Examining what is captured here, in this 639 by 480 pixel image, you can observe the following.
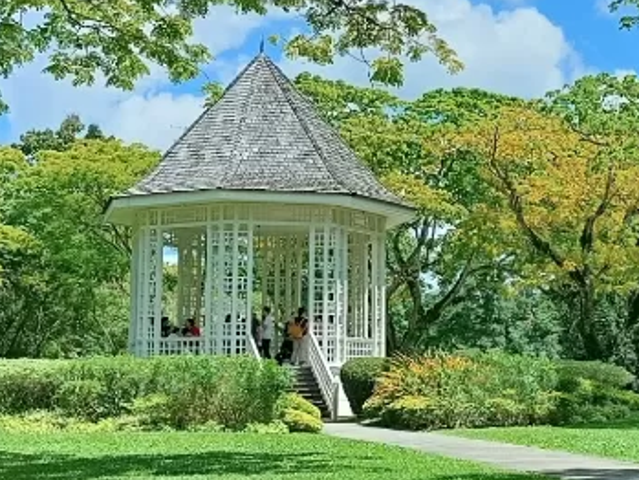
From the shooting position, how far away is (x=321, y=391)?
878 inches

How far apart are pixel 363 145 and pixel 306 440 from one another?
15.7 m

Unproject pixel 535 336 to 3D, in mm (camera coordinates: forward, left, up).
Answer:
(33434, -5667, -2518)

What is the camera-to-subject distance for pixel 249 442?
15.4 meters

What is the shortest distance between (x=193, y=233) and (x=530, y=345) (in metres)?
11.8

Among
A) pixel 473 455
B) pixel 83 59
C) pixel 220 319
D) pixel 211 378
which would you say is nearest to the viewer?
pixel 83 59

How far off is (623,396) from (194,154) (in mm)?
8703

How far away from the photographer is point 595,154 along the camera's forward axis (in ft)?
90.9

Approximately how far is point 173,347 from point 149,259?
166cm

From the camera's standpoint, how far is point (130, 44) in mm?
11346

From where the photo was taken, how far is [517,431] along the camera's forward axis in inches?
673

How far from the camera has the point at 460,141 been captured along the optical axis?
2864cm

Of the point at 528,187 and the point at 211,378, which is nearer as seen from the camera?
the point at 211,378

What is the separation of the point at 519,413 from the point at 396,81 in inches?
395

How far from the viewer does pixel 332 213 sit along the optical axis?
2309 centimetres

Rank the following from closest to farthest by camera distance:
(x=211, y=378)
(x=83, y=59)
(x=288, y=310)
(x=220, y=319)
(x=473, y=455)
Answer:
(x=83, y=59) → (x=473, y=455) → (x=211, y=378) → (x=220, y=319) → (x=288, y=310)

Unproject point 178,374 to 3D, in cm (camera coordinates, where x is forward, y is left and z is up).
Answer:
(1858, 196, -189)

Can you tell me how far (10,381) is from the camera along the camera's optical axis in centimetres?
1980

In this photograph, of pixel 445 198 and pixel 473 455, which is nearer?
pixel 473 455

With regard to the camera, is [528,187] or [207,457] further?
[528,187]

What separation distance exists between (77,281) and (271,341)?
11067mm

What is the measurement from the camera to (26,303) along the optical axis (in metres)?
35.8

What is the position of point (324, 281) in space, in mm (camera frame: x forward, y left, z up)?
(22945, -122, -722)
